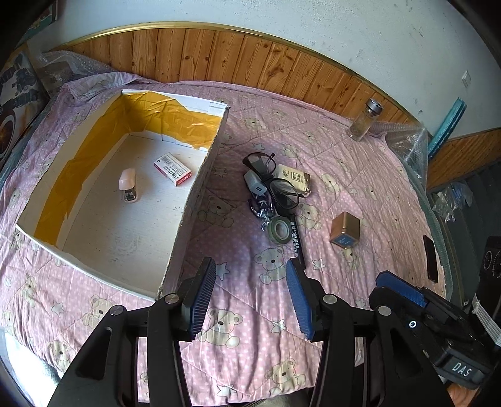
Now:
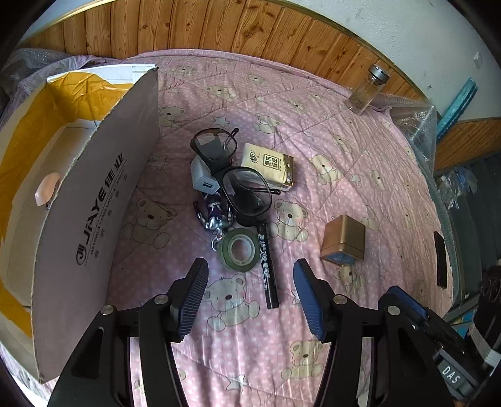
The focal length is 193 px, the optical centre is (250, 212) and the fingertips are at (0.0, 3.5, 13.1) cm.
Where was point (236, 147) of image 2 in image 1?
[275, 166]
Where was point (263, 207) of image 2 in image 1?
[293, 204]
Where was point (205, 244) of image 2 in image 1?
[257, 226]
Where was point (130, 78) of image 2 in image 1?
[206, 110]
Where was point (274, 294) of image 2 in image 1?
[302, 261]
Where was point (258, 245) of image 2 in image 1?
[291, 228]
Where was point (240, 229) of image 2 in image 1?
[280, 217]
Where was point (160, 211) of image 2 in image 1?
[225, 204]
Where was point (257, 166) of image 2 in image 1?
[288, 179]
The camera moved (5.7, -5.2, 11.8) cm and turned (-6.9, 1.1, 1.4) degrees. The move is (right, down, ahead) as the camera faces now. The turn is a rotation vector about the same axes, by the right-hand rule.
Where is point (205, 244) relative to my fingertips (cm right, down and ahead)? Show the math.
Match in image 1: (257, 226)
Lens distortion: small
Without the rotation = (257, 226) rotated by (6.9, -1.1, -1.4) degrees = (253, 203)
Disparity in x = 253 − 205 = 48 px
Pixels from centre = 253 − 250 = 3 px
Depth = (focal length × move right − pixels from centre × move ahead) / disparity = (193 × 5.7 − 3 × 11.8) / 48 = (1100.1 − 35.4) / 48 = 1064.7 / 48 = 22.2 cm
Right of the camera ≈ -5.3 cm
Down from the camera ≈ 3.7 cm
From the fingertips = (right, down, depth) − fingertips = (-5.3, 3.7, 22.2) − (0.0, 3.5, 13.1) = (-5.3, 0.2, 9.1) cm
Between the fingers? no
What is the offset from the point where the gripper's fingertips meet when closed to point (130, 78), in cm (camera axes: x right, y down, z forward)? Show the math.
Match in image 1: (206, 110)
Lens distortion: too large to triangulate
Depth by eye ≈ 15.6 cm
Right of the camera ≈ -14.5 cm
Down from the camera ≈ -16.1 cm
From the fingertips = (right, down, depth) − fingertips = (-14.5, -16.1, 15.6) − (0.0, 3.5, 13.1) = (-14.5, -19.6, 2.5) cm
Between the fingers? no
